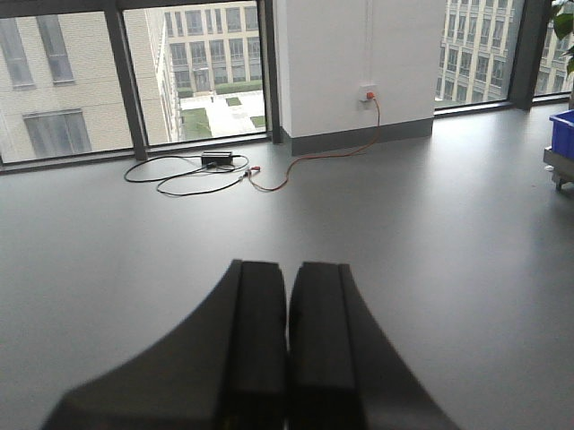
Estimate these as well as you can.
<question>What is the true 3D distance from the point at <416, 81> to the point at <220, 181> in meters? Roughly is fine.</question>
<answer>They're about 1.3 meters apart.</answer>
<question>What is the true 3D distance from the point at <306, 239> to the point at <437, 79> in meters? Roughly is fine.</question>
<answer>They're about 1.5 meters apart.</answer>
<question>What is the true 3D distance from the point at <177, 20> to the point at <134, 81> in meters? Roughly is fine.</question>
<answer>They're about 0.4 meters apart.</answer>
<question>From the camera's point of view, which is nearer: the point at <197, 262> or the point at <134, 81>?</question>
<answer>That's the point at <197, 262>.</answer>
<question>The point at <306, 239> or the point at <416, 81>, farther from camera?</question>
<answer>The point at <416, 81>.</answer>
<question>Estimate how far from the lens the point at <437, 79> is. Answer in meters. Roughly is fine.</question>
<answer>Roughly 2.7 meters from the viewpoint.</answer>
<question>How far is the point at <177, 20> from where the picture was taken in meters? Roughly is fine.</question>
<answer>Maybe 2.4 meters.</answer>
